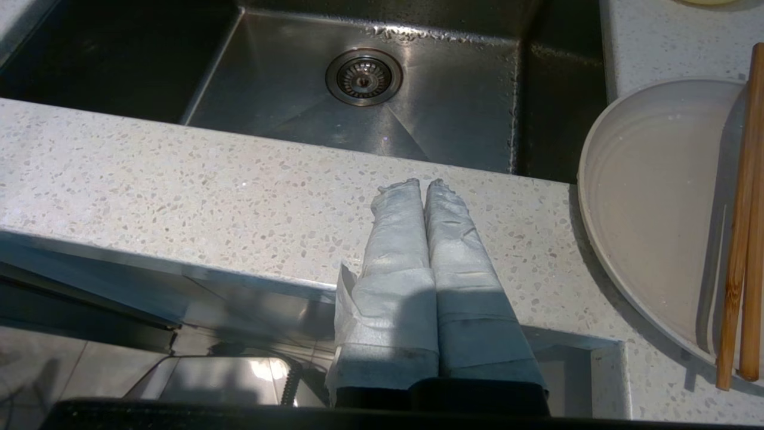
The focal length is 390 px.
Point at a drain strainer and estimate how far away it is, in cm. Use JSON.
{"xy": [364, 73], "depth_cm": 60.3}
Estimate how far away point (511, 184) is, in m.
0.262
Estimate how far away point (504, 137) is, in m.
0.546
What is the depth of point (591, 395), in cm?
23.6
